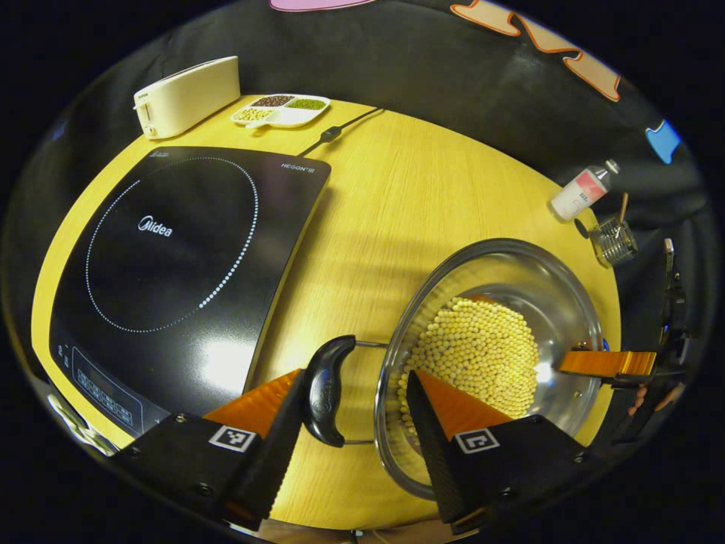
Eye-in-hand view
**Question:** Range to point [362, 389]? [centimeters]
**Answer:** 18.0 cm

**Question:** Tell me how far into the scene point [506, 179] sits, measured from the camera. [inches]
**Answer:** 13.9 in

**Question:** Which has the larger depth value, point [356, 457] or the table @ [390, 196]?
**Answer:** The table @ [390, 196]

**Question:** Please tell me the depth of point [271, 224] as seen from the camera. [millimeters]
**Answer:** 174 mm

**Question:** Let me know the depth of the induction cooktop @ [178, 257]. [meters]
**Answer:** 0.144 m

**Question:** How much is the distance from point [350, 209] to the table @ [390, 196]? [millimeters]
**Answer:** 55 mm

